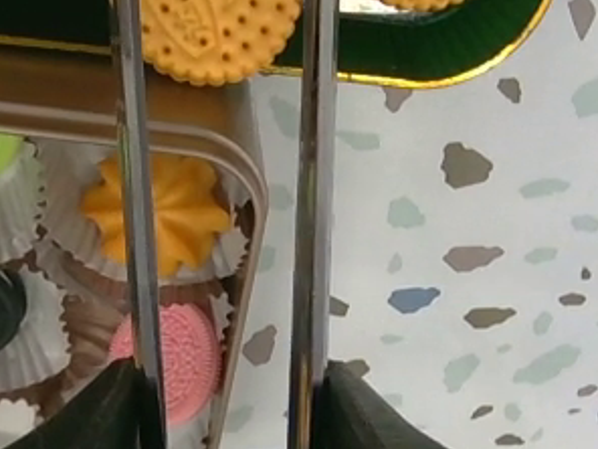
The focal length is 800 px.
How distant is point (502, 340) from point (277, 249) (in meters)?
0.100

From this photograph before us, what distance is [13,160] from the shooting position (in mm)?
233

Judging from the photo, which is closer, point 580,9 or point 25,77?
point 25,77

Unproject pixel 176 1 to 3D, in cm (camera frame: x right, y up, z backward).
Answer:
(-3.0, 5.5, -19.8)

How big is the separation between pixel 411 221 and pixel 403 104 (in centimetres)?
4.5

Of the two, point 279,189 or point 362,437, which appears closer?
point 362,437

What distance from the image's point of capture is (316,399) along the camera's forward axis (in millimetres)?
134

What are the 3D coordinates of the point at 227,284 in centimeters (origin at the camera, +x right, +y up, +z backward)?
(-2.3, -1.9, -25.2)

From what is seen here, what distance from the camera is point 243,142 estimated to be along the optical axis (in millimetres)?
199

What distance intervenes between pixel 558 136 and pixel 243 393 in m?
0.152

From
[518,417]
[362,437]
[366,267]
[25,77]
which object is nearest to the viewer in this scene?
[362,437]

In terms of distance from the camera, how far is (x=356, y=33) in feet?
0.749

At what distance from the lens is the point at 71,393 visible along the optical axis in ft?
0.895

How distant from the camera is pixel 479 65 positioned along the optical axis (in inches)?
8.65

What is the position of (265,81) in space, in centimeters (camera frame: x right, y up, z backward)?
(-1.0, 4.3, -24.3)

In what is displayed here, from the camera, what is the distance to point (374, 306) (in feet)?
0.976

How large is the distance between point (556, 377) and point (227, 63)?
20.6cm

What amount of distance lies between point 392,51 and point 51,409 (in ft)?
0.544

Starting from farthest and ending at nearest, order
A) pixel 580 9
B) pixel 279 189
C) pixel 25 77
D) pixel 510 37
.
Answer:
1. pixel 279 189
2. pixel 580 9
3. pixel 510 37
4. pixel 25 77

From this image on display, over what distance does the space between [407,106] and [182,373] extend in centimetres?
11.2

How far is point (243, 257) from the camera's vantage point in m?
0.233

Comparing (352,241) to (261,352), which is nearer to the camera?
(352,241)

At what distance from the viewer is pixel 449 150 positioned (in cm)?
26.3
